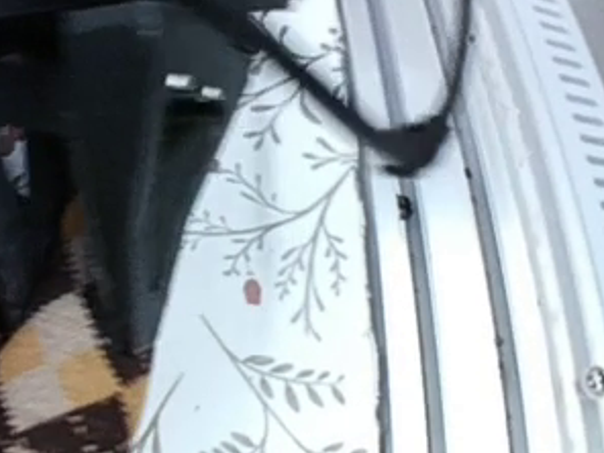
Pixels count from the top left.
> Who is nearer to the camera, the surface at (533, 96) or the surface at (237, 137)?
surface at (237, 137)
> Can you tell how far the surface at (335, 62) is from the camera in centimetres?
26.4
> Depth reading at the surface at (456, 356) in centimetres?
21.4
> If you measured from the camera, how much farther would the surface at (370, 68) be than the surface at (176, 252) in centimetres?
10.0
